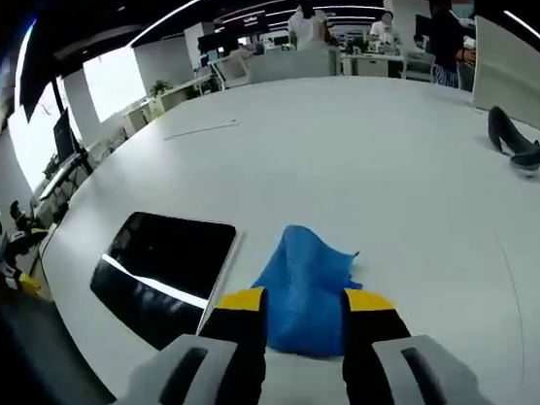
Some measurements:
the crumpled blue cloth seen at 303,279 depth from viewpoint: 5.4 in
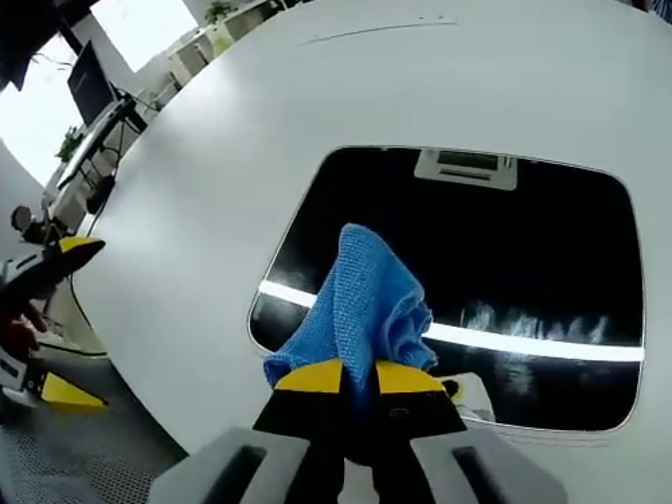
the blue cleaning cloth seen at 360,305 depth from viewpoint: 4.4 in
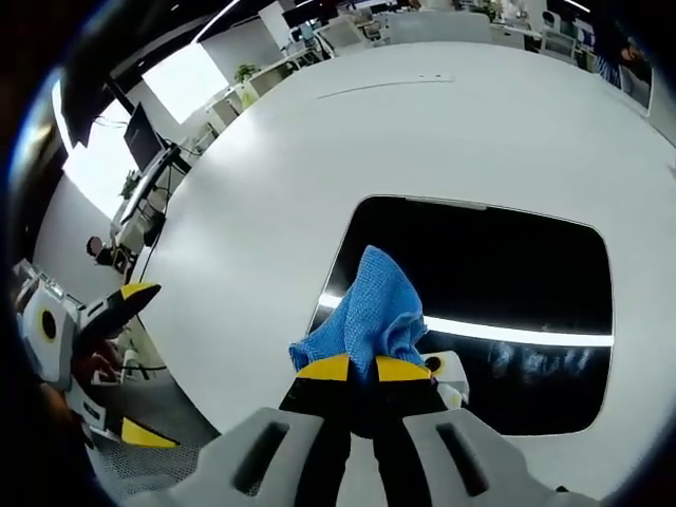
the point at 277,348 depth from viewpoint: 6.6 in
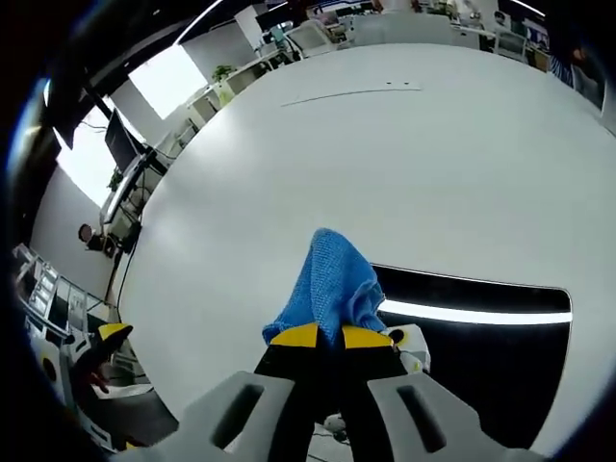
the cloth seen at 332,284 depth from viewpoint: 4.3 in
